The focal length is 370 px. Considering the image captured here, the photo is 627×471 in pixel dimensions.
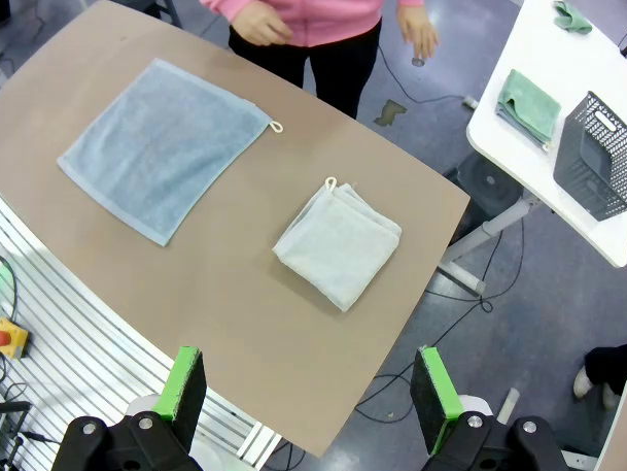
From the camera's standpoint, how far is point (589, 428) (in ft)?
4.737

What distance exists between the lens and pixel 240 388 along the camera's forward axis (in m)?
0.588

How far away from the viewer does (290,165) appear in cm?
72.6

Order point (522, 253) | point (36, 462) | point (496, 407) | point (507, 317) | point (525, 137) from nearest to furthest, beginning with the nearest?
point (36, 462) → point (525, 137) → point (496, 407) → point (507, 317) → point (522, 253)

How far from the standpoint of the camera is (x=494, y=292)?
5.347ft

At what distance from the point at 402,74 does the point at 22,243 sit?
1.998m

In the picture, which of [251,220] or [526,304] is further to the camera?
[526,304]

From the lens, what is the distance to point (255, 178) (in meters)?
0.709

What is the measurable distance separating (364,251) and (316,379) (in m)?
0.238

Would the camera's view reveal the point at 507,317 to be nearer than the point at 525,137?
No

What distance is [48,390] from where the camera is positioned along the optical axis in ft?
2.129

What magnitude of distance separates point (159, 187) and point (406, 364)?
1.246 metres

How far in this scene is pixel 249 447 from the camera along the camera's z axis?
67.3cm

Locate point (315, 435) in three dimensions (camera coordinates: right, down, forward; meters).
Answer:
(0.004, 0.341, 0.576)

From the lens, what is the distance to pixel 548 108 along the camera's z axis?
835mm

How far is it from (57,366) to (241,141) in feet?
2.148

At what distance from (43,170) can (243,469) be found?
2.528 ft

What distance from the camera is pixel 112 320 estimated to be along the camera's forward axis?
28.47 inches

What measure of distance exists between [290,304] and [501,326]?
53.44 inches

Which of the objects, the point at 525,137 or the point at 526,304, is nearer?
the point at 525,137

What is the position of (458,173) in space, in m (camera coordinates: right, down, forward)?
(0.538, -0.232, 1.307)

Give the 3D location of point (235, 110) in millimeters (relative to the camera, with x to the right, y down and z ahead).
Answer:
(-165, -265, 753)

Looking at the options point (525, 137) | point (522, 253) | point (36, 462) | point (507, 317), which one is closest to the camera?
point (36, 462)
